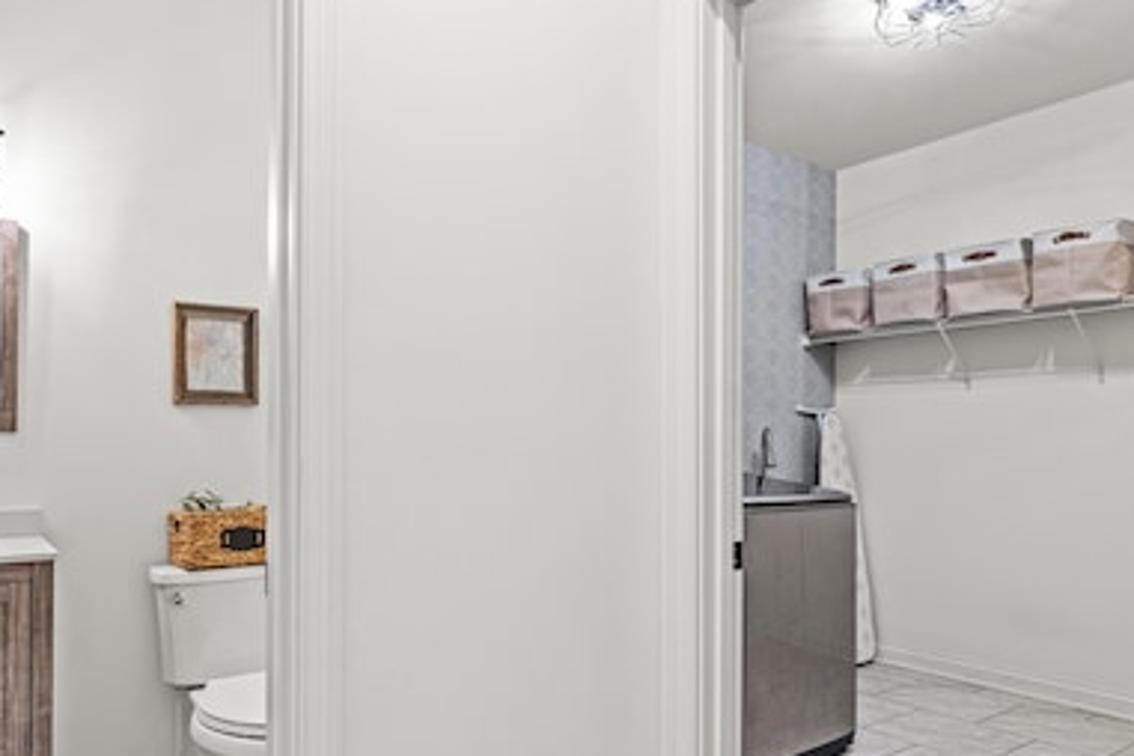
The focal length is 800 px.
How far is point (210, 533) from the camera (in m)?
2.516
